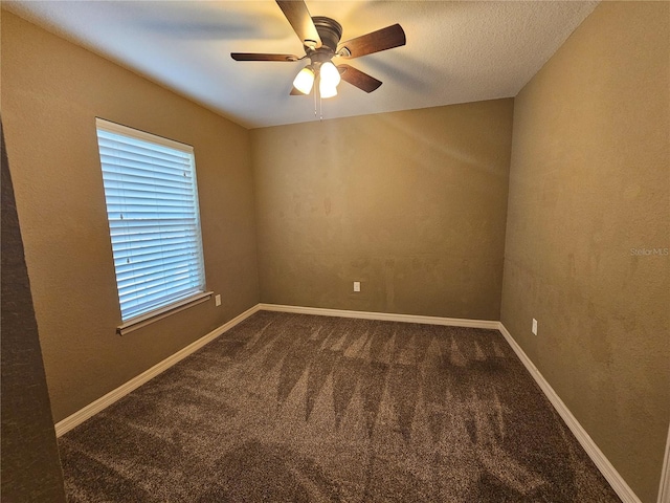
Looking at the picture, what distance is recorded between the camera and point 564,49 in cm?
172

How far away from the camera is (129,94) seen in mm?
1987

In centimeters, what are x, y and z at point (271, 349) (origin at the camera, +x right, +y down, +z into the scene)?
(-62, 96, 258)

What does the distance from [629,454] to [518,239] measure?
165cm

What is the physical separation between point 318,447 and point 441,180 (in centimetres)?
262

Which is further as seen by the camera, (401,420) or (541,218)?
(541,218)

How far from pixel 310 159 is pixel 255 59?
1.70 meters

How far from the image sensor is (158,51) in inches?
70.1

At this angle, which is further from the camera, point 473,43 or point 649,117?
point 473,43

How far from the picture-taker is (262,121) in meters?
3.10

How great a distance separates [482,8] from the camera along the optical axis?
4.80ft

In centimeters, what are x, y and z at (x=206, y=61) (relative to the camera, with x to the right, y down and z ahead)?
(-92, -136, 189)

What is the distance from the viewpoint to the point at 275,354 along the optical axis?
248 centimetres

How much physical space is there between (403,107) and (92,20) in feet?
8.12

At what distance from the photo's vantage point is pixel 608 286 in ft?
4.43

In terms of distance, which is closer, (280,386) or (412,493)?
(412,493)

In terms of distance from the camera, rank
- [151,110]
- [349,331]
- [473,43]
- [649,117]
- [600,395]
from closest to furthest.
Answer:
[649,117], [600,395], [473,43], [151,110], [349,331]

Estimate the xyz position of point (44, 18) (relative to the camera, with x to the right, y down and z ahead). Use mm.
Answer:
(-1614, -1294, 1466)

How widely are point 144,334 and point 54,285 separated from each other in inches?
28.8

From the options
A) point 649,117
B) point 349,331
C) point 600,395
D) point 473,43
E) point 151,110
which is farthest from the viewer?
point 349,331

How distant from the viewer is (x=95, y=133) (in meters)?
1.78

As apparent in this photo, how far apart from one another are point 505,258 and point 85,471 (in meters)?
3.56

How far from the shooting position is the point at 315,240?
11.0 feet
